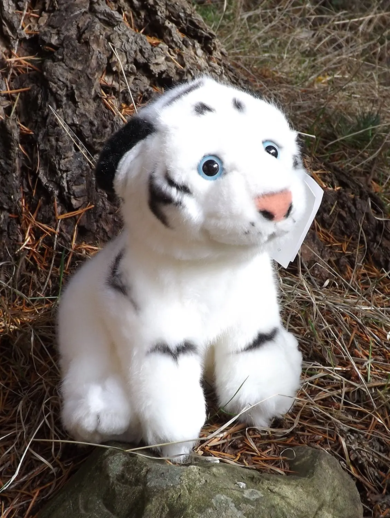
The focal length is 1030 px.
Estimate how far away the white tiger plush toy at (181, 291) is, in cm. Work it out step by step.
Endpoints: (183, 84), (178, 461)
Physical span ≈ 19.8 cm
Span in pixels = √((183 − 178)² + (461 − 84)²) = 377 px
Depth = focal length × physical span / span in pixels = 1030 × 19.8 / 377 = 54.1 cm
